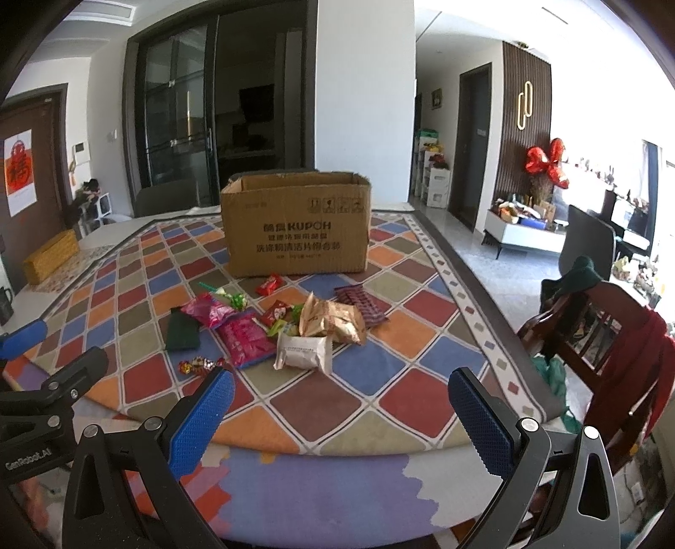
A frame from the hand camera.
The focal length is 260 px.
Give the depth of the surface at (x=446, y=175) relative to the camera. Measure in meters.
3.230 meters, roughly.
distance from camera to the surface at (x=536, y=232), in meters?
I'd estimate 1.946 meters.
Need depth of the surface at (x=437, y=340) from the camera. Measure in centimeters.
About 30.9 centimeters.
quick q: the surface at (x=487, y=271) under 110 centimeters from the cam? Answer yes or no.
No.
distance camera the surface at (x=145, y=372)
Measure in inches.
It's about 9.6 inches away.
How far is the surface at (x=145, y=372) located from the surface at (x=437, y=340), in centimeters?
Close to 37.2 centimeters.
